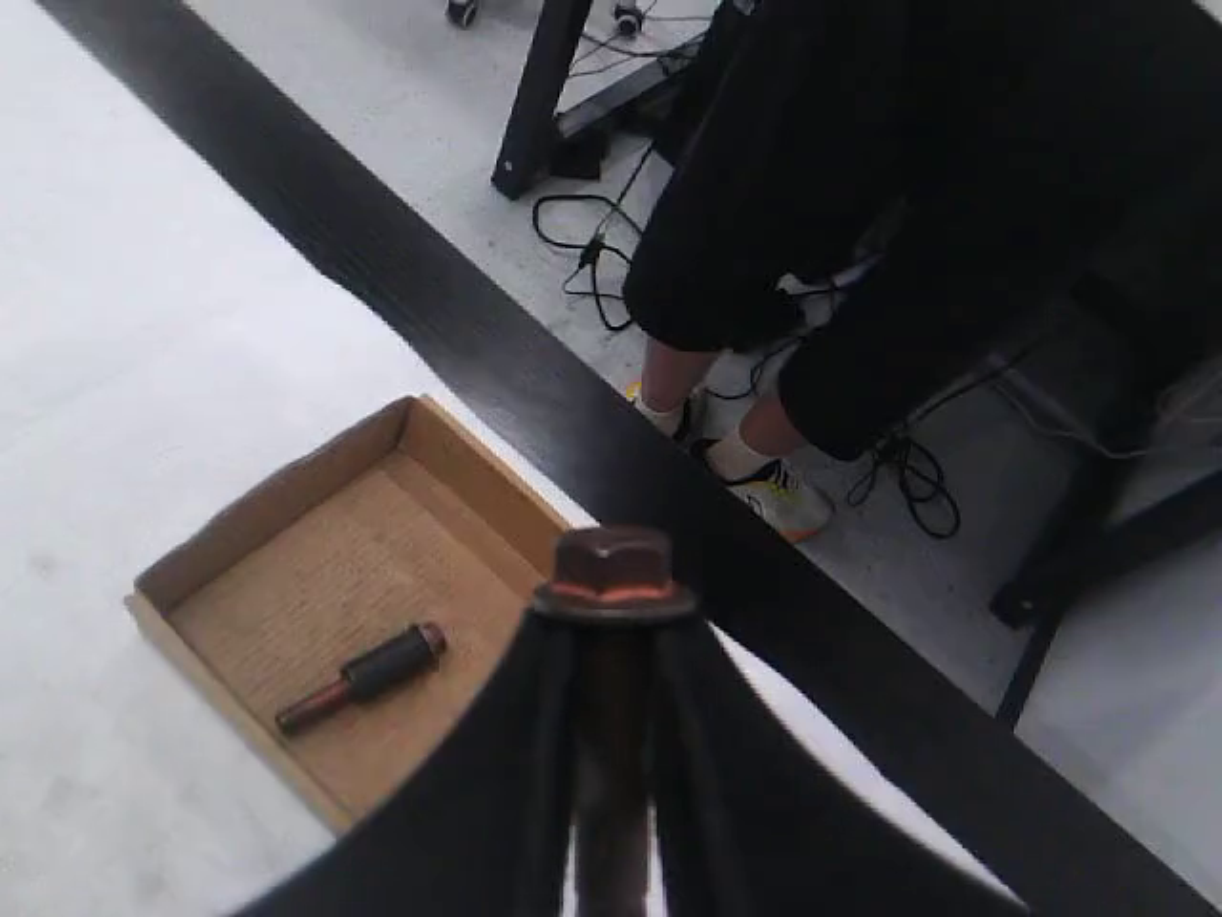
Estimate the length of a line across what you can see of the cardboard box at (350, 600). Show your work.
Physical size ~ 15.2 cm
Opposite edges: (229, 718), (497, 460)
Size in pixels = sqrt((497 - 229)**2 + (718 - 460)**2) = 372 px
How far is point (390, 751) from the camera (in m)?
0.393
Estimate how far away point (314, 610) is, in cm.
41.2
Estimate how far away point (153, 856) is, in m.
0.351
